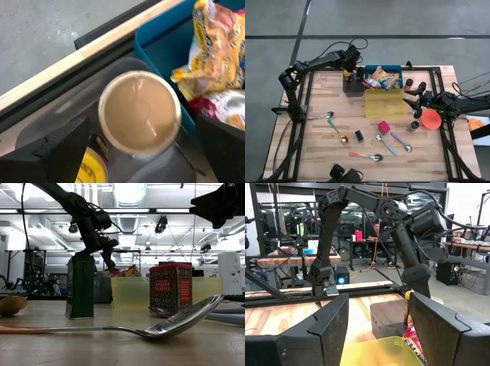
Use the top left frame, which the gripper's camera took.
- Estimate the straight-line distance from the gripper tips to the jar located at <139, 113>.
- About 8 mm from the jar located at <139, 113>.
